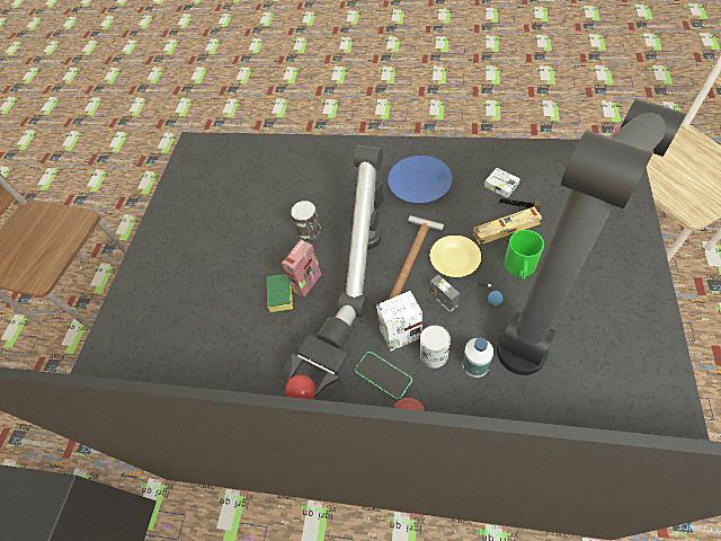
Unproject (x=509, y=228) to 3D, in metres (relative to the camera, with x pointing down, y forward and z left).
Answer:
(-0.125, 1.459, -0.442)

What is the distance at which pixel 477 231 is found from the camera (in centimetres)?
146.4

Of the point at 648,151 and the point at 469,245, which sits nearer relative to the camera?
the point at 648,151

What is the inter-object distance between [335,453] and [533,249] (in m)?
0.793

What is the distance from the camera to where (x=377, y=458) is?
1.061 metres

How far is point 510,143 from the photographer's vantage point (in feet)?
5.546

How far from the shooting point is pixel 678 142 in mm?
2039

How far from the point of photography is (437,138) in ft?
5.708

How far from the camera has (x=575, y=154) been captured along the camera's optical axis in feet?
2.482

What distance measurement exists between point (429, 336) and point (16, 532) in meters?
1.297

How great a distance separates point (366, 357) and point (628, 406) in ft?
2.128

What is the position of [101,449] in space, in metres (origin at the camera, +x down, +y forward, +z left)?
(0.540, 1.489, 0.782)

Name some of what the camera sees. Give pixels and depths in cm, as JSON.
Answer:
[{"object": "plate", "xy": [455, 256], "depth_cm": 146.2}, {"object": "box", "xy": [501, 183], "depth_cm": 156.3}, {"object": "can", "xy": [434, 346], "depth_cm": 120.2}]

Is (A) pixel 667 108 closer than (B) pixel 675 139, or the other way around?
(A) pixel 667 108

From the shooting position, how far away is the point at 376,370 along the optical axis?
1.292 metres

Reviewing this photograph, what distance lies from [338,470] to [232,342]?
1.486ft

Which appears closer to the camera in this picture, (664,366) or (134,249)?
(664,366)

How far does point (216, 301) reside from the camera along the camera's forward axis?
1.465 m
